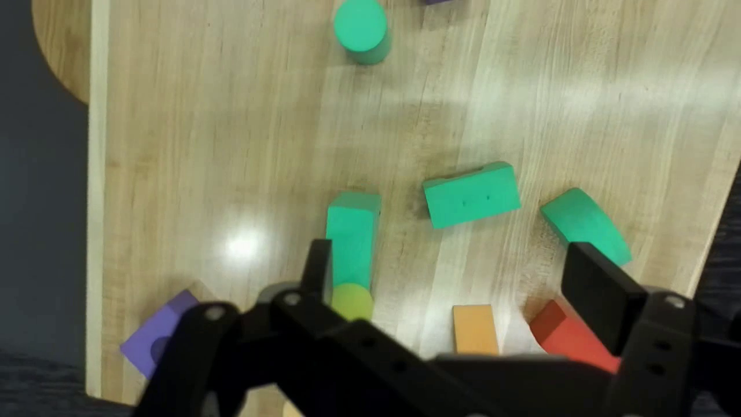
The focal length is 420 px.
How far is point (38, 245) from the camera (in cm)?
93.7
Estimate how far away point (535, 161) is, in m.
0.383
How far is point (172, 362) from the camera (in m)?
0.089
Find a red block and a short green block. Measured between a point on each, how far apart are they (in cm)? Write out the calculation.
Red block: pixel (564, 336), depth ≈ 37.1 cm
Short green block: pixel (474, 196), depth ≈ 35.8 cm
Offset across the image ≈ 14.7 cm
Depth offset = 37.1 - 35.8 = 1.3 cm
Straight-line distance = √(offset across the image² + depth offset²) = √(14.7² + 1.3²) = 14.8 cm
